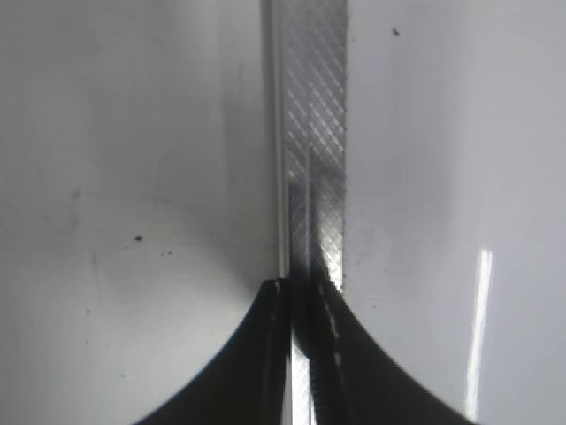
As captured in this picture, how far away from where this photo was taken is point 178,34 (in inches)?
4.23

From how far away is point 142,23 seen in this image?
0.105m

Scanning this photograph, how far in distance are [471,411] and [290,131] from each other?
0.396 feet

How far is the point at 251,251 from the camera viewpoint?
0.412 ft

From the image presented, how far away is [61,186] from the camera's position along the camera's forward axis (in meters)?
0.112

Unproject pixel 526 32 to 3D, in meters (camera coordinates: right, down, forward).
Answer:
(0.068, -0.046, 0.122)

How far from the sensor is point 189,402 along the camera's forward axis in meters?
0.066

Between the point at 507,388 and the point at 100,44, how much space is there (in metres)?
0.169

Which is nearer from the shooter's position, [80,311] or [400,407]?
[400,407]

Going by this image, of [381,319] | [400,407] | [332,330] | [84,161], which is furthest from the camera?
[381,319]

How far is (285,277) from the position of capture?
0.125 meters

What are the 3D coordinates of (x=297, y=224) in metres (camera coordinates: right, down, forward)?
(0.004, 0.007, 0.118)

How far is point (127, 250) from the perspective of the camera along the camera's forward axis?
4.69 inches

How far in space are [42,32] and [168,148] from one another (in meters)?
0.038

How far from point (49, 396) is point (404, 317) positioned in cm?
10.9

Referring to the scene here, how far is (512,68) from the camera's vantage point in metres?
0.124

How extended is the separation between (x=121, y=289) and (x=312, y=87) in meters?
0.076

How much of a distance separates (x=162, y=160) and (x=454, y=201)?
0.086 metres

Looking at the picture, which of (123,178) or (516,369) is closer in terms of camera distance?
(123,178)

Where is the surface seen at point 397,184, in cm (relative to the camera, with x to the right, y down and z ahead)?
(3.3, -0.4, 12.7)

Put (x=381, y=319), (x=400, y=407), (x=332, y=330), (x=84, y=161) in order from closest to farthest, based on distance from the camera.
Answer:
(x=400, y=407) → (x=332, y=330) → (x=84, y=161) → (x=381, y=319)

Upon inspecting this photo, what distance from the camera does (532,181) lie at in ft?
0.442
